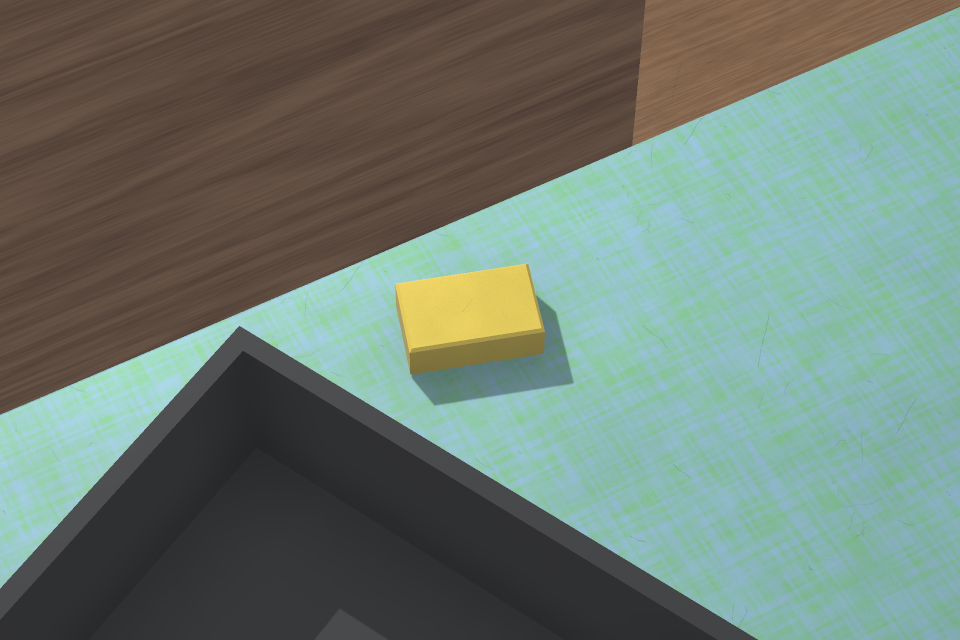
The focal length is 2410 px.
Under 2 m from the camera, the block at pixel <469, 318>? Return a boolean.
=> True
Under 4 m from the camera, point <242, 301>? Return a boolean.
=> True
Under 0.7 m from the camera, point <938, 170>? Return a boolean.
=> False
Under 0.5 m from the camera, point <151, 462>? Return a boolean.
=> False
